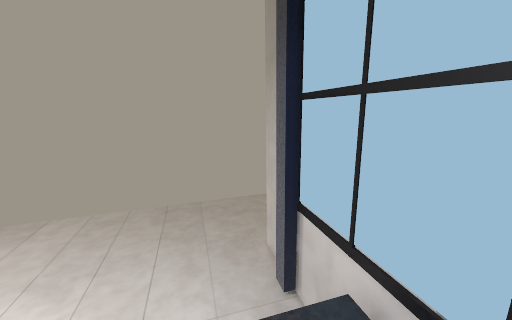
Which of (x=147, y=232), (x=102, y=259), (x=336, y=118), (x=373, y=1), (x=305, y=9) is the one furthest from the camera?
(x=147, y=232)

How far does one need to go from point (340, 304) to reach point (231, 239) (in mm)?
2151

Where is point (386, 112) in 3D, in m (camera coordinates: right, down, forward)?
(0.583, -0.212, 1.006)

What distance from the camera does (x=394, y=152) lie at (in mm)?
983

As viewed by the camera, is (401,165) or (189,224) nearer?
(401,165)

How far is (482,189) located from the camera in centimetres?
69.3

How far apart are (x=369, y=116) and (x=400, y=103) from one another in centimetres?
17.3

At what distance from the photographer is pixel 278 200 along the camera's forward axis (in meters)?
2.036

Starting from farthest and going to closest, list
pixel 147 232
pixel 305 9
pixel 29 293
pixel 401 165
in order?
pixel 147 232 → pixel 29 293 → pixel 305 9 → pixel 401 165

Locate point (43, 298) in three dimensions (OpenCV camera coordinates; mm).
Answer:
(-2020, 1317, 2140)

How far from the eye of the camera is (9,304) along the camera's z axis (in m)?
2.080

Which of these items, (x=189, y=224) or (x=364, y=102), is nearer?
(x=364, y=102)

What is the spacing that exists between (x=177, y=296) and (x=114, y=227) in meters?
1.940

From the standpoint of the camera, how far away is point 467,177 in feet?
2.391

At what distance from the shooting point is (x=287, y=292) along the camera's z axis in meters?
2.156

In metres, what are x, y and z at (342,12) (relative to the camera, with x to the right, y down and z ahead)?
(0.471, -0.803, 1.226)

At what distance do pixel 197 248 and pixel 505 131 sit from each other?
9.605ft

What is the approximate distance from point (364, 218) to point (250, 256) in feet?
6.041

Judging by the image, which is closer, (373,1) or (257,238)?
(373,1)

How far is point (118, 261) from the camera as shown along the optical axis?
2.651 m

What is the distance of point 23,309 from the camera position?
2.024 m

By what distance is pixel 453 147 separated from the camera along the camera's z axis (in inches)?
29.95

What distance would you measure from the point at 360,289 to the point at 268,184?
1560 mm
